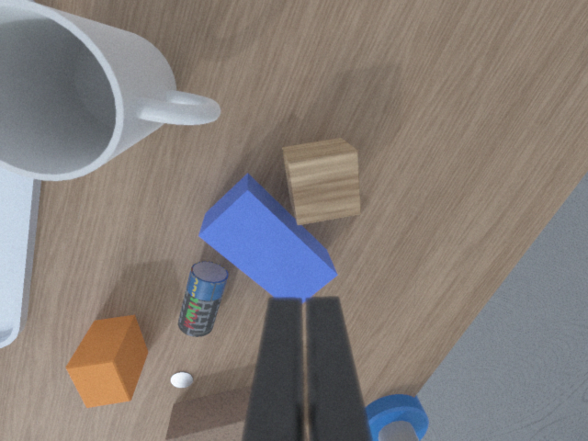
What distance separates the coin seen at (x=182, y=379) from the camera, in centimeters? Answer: About 36 centimetres from the camera.
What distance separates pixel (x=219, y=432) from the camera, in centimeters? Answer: About 34 centimetres from the camera.
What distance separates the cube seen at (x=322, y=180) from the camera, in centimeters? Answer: About 24 centimetres from the camera.
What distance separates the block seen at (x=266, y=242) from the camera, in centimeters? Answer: About 26 centimetres from the camera.
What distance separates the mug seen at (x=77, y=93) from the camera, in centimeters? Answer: About 23 centimetres from the camera.
